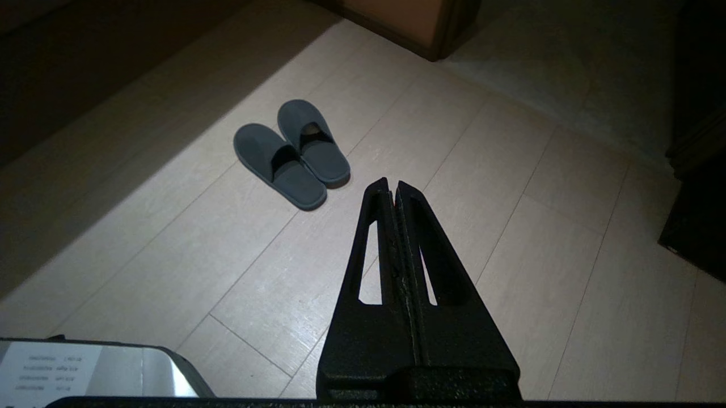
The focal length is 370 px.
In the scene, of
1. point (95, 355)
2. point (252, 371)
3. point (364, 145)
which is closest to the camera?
point (95, 355)

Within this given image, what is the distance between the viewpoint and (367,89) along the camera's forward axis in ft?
3.299

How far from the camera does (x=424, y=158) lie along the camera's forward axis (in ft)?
2.969

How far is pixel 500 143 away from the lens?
0.947 m

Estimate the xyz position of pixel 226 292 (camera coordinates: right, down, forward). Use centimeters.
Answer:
(-26.6, 17.3, 70.5)

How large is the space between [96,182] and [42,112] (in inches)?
10.56

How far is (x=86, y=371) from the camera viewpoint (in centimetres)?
40.0

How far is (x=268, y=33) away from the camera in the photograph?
1078mm

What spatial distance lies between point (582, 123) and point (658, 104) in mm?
288

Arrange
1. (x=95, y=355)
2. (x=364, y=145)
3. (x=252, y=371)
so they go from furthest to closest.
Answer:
1. (x=364, y=145)
2. (x=252, y=371)
3. (x=95, y=355)

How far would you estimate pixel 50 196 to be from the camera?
2.535ft

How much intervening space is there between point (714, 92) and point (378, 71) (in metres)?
0.863

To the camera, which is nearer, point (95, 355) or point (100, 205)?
point (95, 355)

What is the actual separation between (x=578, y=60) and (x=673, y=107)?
302 mm

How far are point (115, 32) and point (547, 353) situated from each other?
1.365 metres

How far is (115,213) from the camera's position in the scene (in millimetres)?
767

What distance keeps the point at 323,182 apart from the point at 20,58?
2.919ft

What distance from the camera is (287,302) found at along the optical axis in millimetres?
705

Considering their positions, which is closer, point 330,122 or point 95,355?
point 95,355

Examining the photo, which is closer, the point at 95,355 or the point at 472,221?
the point at 95,355

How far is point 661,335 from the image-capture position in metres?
0.731

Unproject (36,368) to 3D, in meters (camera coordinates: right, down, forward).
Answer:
(-0.362, 0.184, 0.399)

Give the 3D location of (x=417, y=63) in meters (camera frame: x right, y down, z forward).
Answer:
(0.159, -0.417, 1.079)
